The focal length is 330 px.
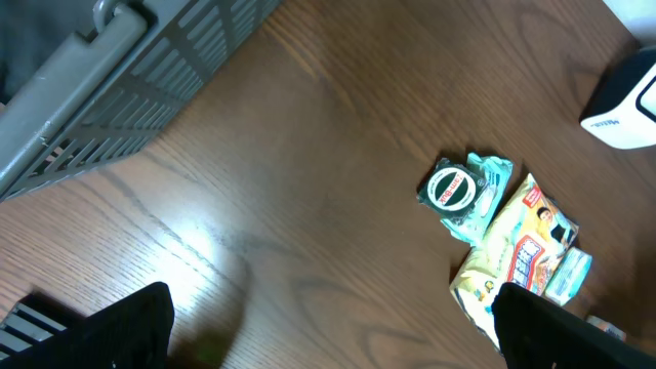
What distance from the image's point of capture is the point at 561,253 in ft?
1.471

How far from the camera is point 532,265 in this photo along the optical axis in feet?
1.437

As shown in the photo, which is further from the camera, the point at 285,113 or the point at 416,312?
the point at 416,312

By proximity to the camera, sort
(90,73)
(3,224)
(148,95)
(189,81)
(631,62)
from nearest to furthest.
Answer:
1. (90,73)
2. (148,95)
3. (189,81)
4. (3,224)
5. (631,62)

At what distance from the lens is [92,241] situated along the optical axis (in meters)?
0.379

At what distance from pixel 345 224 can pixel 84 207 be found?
0.305 metres

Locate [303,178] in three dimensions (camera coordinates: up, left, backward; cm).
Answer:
(0.8, 3.2, -41.3)

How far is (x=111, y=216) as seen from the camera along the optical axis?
0.380 metres

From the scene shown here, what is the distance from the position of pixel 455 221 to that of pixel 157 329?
0.385 metres

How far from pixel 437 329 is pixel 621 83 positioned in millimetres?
412

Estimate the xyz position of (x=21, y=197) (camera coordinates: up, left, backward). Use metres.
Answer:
(-0.013, 0.339, -0.362)

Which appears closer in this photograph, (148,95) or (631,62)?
(148,95)

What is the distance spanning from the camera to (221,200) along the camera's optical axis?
39.9 cm

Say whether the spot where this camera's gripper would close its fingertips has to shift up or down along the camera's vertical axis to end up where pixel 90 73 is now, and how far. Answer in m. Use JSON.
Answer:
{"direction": "up", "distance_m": 0.074}

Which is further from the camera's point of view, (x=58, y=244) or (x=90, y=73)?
(x=58, y=244)

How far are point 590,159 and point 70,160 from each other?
610 millimetres

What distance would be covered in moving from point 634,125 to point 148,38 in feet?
1.780

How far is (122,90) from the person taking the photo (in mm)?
183

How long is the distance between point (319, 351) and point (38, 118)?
1.348 ft

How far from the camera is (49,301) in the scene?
0.377 m

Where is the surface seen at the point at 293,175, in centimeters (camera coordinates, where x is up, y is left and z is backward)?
(1.1, 4.5, -41.0)

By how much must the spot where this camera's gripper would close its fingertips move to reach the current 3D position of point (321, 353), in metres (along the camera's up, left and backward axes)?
(-0.189, 0.010, -0.344)

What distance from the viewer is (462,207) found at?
403mm

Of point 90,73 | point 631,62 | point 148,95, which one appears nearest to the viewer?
point 90,73

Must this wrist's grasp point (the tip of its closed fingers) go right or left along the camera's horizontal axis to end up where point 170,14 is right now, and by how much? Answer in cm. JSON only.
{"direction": "left", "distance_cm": 6.4}

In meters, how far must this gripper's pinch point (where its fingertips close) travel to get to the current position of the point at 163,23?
0.126

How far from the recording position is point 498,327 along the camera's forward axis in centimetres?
9.0
